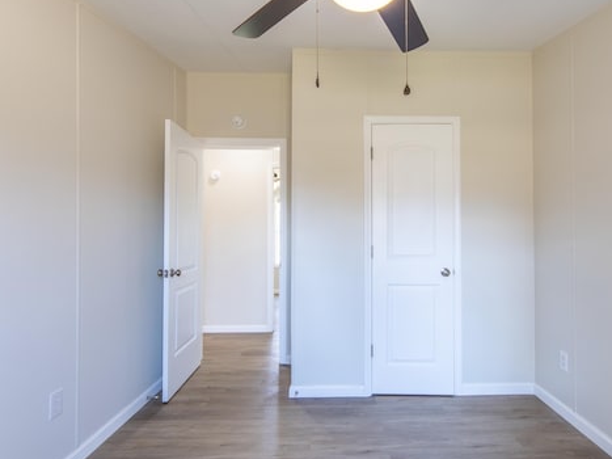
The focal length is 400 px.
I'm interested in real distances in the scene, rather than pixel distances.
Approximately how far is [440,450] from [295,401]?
3.57 feet

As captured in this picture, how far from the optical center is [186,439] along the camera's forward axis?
8.17ft

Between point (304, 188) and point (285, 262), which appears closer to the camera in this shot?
point (304, 188)

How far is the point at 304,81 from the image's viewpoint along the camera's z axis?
115 inches

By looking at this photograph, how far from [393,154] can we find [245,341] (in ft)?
8.78

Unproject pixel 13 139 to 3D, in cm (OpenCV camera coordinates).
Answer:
(-130, -41, 192)

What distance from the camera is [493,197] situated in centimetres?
287

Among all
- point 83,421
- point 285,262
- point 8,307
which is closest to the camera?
point 8,307

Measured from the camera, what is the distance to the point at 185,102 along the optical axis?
11.9ft

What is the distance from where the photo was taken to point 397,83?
9.52ft

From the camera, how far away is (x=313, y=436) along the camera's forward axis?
246 centimetres

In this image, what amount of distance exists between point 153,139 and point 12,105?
124 cm

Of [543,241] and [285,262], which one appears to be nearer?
[543,241]

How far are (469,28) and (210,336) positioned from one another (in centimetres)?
398

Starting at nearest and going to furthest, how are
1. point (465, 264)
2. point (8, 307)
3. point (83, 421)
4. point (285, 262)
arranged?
point (8, 307) < point (83, 421) < point (465, 264) < point (285, 262)

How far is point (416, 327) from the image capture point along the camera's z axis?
2.94 metres

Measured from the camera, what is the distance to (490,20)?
7.77 feet

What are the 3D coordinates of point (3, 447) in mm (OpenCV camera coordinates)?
(-1297, 943, 1880)

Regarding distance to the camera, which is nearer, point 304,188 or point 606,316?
point 606,316

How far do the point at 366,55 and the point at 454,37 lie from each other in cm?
64

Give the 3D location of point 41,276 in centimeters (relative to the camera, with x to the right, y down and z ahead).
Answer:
(-127, 22, 207)

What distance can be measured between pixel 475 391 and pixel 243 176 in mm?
3342

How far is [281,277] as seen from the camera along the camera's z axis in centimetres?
371
